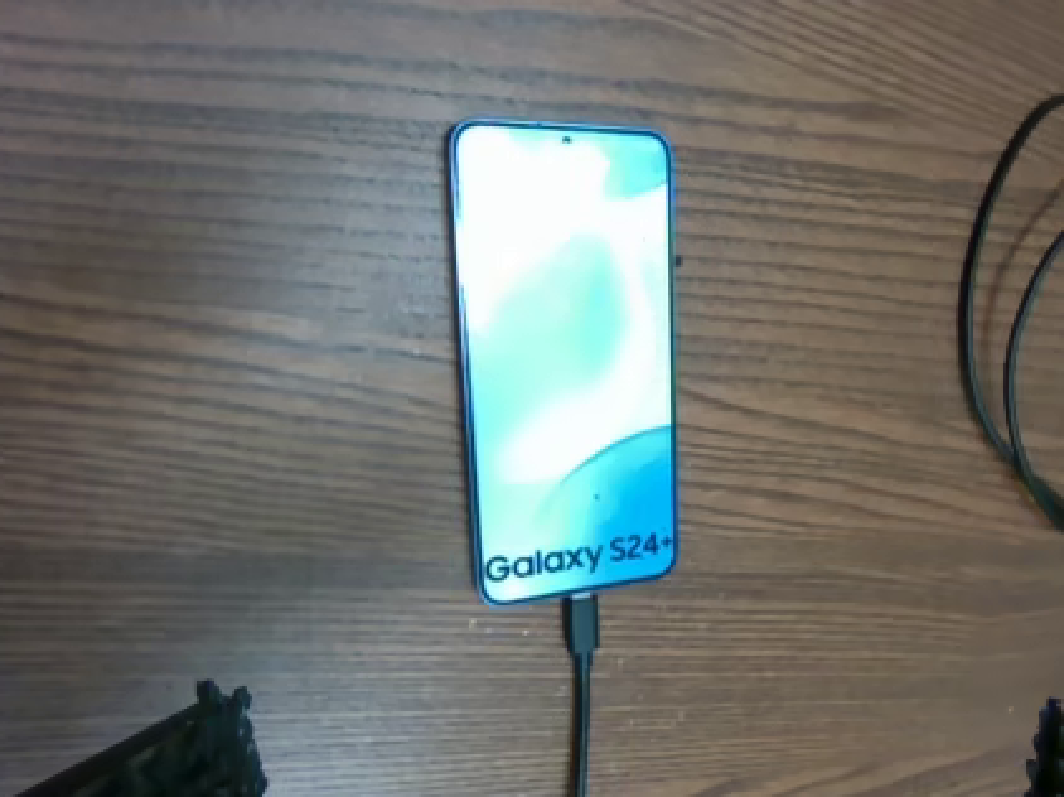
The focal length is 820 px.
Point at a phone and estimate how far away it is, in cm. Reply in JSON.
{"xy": [558, 187], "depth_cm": 26.4}
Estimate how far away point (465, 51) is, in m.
0.254
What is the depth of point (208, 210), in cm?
23.1
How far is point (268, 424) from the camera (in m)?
0.247
